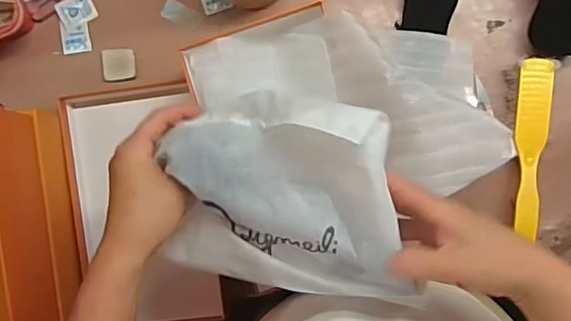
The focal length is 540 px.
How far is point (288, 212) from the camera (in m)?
0.37
